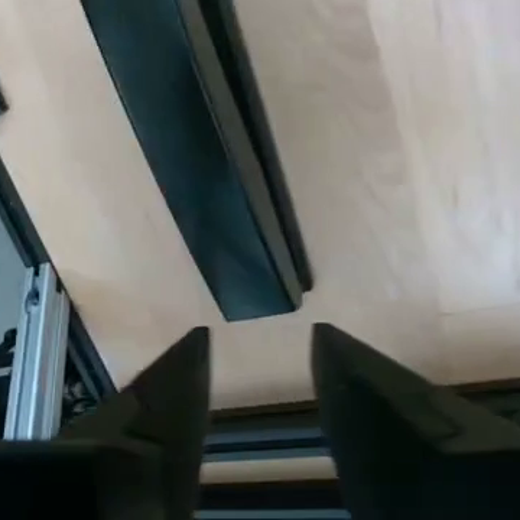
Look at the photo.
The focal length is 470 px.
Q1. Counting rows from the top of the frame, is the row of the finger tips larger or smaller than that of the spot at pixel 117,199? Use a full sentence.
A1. The row number is larger for the finger tips.

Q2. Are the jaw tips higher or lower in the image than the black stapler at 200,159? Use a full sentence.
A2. In the image, the jaw tips appear lower than the black stapler at 200,159.

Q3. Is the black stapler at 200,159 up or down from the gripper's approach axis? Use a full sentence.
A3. In the gripper's frame, the vertical direction toward the black stapler at 200,159 is up.

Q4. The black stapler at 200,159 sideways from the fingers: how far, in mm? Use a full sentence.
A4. The side-to-side move that centers the gripper on the black stapler at 200,159 is 15 millimetres left.

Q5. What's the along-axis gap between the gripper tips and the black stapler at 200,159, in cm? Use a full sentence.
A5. Depth-wise, along the approach, the black stapler at 200,159 lies in front of the fingers by 6.2 centimetres.

